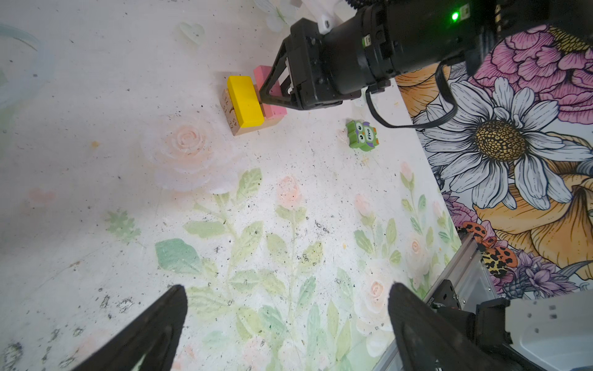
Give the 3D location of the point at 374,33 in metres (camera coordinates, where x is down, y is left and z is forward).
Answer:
(-0.104, -0.065, 0.160)

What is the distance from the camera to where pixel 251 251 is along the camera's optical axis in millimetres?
267

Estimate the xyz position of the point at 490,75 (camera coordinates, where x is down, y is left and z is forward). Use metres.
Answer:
(-0.225, -0.473, 0.489)

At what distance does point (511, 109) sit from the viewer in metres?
0.476

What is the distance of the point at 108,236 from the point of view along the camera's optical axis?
0.661 feet

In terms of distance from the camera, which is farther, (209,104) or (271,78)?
(209,104)

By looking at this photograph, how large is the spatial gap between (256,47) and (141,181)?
268 millimetres

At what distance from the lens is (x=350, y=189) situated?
38.4 cm

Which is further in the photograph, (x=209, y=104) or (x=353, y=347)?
(x=353, y=347)

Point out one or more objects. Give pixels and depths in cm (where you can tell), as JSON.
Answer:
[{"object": "yellow bar", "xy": [246, 101], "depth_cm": 26.5}, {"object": "pink slab", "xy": [272, 107]}]

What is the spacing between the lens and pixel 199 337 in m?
0.218

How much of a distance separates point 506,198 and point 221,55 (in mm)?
711

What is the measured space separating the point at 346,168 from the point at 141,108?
1.062ft

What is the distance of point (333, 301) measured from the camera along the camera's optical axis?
0.310 meters

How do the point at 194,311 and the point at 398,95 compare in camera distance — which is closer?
the point at 194,311

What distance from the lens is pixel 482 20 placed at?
13.3 cm

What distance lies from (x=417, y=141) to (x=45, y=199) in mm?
681

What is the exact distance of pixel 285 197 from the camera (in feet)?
1.019
